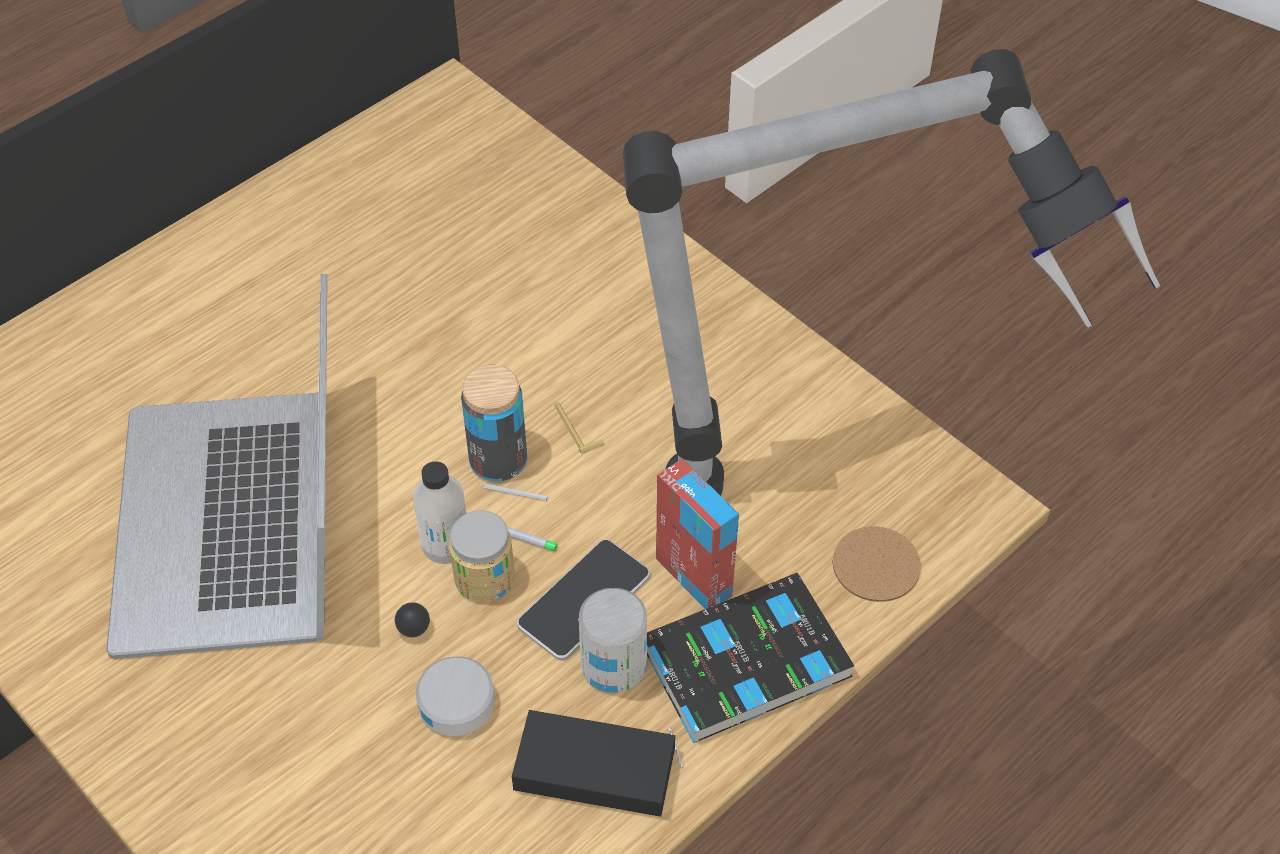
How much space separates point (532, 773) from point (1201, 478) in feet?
5.827

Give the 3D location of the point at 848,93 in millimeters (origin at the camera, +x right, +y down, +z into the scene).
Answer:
(434, -694, 3631)

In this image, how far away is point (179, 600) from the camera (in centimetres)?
200.6

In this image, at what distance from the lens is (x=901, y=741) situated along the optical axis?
2.861 metres

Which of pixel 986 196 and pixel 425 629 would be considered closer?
pixel 425 629

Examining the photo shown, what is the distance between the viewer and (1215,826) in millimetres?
2771

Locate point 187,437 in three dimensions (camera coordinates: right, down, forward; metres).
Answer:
(-0.558, 0.013, 2.149)

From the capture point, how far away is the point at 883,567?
204.5cm

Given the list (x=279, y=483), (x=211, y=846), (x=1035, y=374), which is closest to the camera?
(x=211, y=846)

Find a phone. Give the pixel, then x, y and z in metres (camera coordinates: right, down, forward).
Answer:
(570,591), at (-0.080, 0.190, 2.019)

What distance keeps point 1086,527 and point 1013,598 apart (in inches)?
8.32

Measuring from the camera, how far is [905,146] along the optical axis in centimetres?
371.2

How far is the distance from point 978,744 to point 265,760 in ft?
4.490

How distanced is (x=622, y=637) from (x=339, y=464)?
47.9cm

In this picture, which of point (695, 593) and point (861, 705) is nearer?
point (695, 593)

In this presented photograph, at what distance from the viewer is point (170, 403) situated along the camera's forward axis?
7.206ft

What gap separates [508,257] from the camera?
7.708 ft

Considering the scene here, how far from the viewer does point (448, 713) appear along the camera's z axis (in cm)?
189.3
